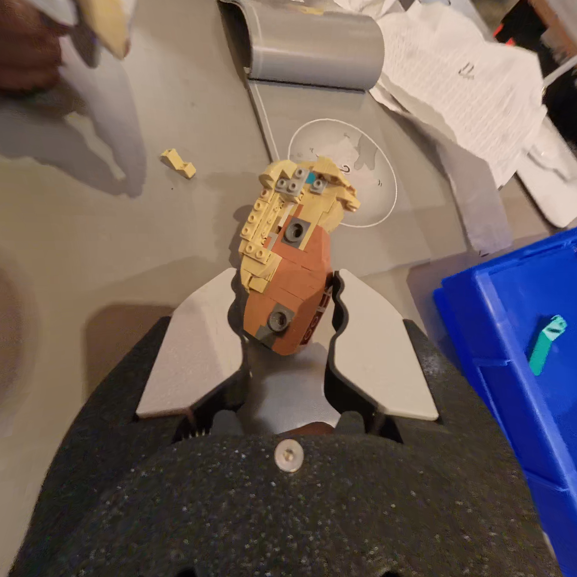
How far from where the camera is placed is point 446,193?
257 millimetres

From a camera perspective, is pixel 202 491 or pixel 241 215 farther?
pixel 241 215

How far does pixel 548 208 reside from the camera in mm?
310

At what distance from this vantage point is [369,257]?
20.0 centimetres

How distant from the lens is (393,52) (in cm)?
25.8

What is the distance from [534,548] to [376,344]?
0.05 m

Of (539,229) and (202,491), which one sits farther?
(539,229)

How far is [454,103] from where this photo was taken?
0.807ft

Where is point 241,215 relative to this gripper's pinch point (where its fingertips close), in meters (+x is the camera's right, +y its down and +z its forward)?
(-0.034, -0.044, 0.032)

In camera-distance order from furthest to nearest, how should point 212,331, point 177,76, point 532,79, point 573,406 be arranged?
1. point 532,79
2. point 573,406
3. point 177,76
4. point 212,331

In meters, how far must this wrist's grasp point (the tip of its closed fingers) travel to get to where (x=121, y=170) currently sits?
0.13

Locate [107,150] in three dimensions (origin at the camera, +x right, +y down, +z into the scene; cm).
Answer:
(-11.8, -9.0, 15.7)

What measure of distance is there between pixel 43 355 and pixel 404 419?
0.537 ft

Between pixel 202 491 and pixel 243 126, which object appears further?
pixel 243 126

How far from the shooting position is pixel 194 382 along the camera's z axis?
68mm

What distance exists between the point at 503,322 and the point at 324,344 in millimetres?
117

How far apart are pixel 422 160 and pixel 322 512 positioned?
1.016 ft

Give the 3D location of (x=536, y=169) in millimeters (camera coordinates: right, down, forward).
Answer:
(333, -159, 324)

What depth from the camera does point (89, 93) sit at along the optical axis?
0.16 m

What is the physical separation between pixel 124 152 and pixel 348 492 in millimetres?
210

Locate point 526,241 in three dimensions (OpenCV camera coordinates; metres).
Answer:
(0.277, -0.055, 0.283)

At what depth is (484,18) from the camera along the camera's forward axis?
8.177 feet

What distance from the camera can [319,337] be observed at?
0.563 ft

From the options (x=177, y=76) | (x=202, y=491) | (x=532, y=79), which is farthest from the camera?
(x=532, y=79)

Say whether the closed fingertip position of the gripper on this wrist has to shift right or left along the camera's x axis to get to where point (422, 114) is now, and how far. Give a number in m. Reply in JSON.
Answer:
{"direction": "right", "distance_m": 0.140}

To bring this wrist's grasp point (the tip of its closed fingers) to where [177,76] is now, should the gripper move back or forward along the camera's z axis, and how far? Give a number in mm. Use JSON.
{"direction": "forward", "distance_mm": 44}

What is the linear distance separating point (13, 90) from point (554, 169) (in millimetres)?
570
